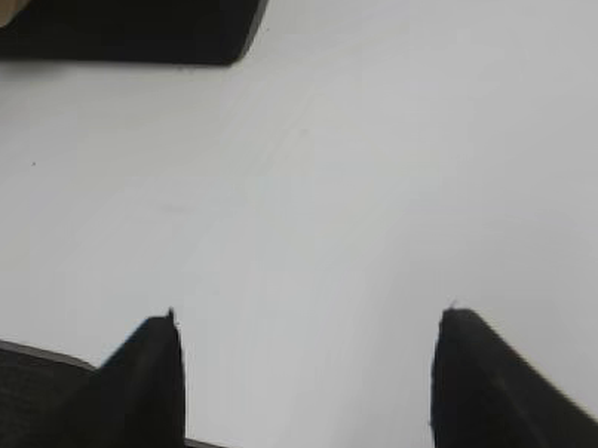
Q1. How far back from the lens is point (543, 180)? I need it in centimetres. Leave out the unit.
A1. 35.8

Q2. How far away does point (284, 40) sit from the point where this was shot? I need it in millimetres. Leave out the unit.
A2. 421

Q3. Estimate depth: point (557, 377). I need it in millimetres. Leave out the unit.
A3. 311

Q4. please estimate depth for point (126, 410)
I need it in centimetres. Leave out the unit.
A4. 8.8

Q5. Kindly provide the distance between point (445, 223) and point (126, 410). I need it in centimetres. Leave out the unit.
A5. 28.1

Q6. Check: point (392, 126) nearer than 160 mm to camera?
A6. no

